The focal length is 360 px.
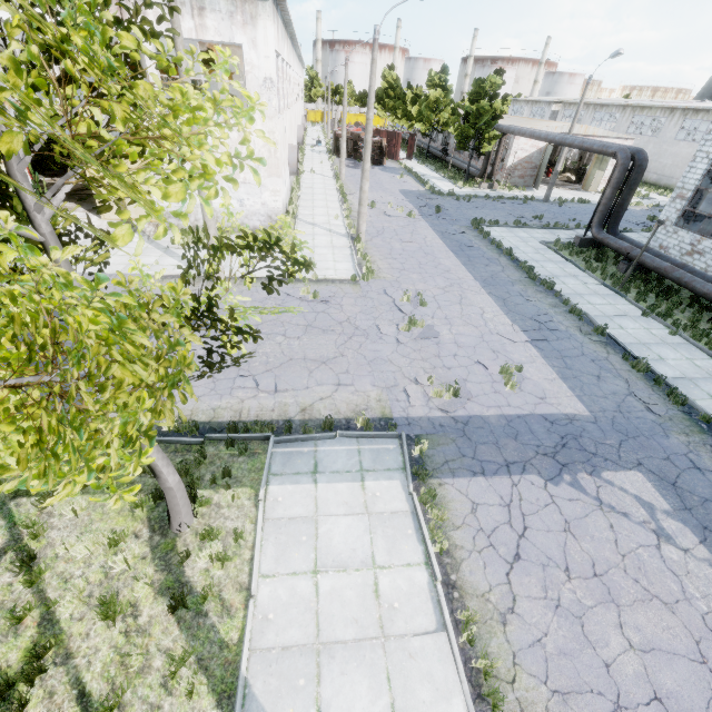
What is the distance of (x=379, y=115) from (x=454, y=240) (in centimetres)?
5887

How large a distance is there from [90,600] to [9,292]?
565cm

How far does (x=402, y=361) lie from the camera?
441 inches

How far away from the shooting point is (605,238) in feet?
65.2

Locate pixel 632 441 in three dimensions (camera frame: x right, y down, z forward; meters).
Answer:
(7.09, 2.18, 9.12)

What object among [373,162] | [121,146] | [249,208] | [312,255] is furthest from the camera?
[373,162]

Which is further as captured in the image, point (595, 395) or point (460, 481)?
point (595, 395)

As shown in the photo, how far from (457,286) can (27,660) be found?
16113 mm

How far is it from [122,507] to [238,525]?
89.4 inches

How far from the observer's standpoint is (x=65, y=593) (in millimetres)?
5422

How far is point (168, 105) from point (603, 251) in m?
24.7

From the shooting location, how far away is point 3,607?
5.42 metres

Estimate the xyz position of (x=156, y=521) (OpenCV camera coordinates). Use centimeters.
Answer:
(-372, 308, 664)

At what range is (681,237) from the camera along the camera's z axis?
20094mm

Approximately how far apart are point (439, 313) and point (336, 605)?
1059 cm

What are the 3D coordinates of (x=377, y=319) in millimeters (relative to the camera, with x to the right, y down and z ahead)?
(802, -1336, 13156)

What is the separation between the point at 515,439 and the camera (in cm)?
888

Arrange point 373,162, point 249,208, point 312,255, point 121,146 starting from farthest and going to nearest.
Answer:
point 373,162 > point 249,208 > point 312,255 > point 121,146

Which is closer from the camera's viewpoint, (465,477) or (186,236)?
(465,477)

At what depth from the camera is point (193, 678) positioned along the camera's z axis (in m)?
4.77

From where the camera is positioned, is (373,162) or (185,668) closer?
(185,668)

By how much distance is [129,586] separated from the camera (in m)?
5.76

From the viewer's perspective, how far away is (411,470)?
7.73 m
